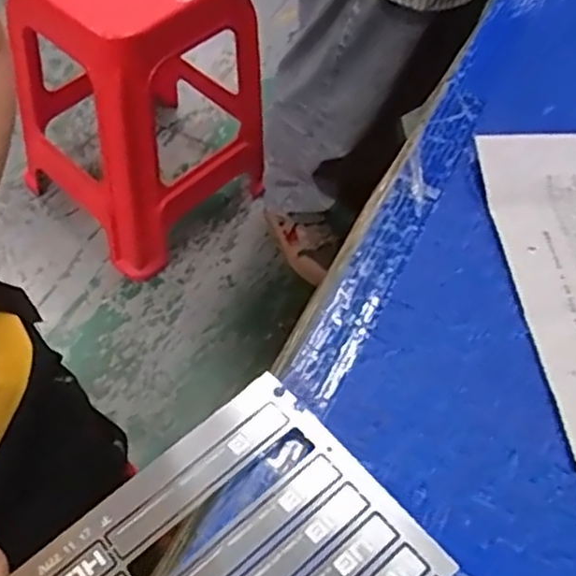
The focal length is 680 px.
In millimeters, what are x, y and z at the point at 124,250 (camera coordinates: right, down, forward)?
(-298, -69, 1211)

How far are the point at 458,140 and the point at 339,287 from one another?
107mm

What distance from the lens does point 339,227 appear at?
1297mm

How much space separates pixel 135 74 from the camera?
96.7cm

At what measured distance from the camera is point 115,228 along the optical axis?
117.5 centimetres

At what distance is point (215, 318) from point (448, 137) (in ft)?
2.95

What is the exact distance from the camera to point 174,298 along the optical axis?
4.042 feet

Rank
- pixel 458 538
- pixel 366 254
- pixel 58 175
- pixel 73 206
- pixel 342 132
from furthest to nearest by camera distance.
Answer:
pixel 73 206
pixel 58 175
pixel 342 132
pixel 366 254
pixel 458 538

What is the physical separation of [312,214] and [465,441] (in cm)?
104.1

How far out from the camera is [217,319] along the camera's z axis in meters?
1.22

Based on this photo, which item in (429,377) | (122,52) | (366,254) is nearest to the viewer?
(429,377)

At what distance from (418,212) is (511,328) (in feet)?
0.23

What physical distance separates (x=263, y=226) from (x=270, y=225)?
0.03m

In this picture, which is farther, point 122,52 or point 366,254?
point 122,52

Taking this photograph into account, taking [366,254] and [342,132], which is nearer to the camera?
[366,254]

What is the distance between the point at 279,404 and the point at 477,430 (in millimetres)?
74

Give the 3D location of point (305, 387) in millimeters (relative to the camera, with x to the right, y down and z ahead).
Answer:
(6, 39, 268)

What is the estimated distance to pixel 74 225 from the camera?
1.36 m

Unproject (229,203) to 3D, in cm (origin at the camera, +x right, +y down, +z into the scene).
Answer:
(-12.6, -17.8, 143.1)

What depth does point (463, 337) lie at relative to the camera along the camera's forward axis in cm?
28.6

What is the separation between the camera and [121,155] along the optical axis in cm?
106.5

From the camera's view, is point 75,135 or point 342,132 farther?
point 75,135

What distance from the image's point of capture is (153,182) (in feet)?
3.66
